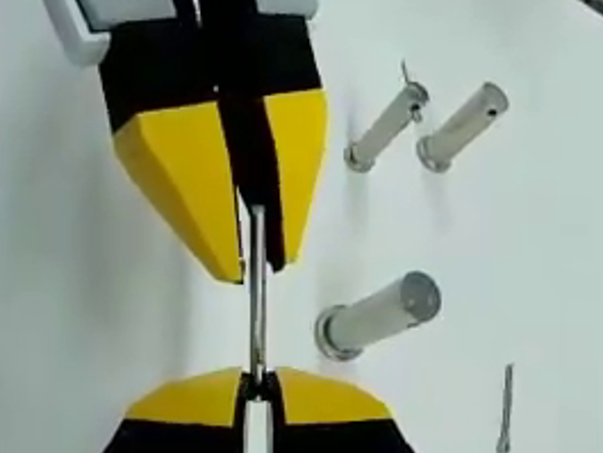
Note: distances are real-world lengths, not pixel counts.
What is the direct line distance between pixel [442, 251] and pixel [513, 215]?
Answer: About 78 mm apart.
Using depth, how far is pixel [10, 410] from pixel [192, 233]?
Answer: Somewhere around 119 mm.
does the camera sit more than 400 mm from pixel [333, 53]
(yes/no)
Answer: no
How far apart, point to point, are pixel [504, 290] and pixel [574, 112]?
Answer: 250 mm
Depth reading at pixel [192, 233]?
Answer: Looks like 111 mm.
